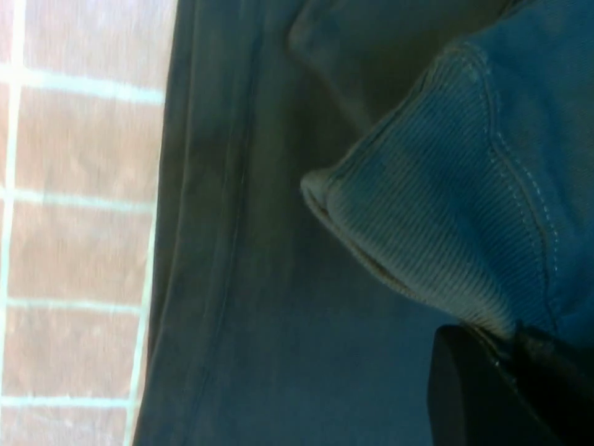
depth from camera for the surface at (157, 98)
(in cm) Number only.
18.5
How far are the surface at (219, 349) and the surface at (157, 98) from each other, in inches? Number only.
3.7
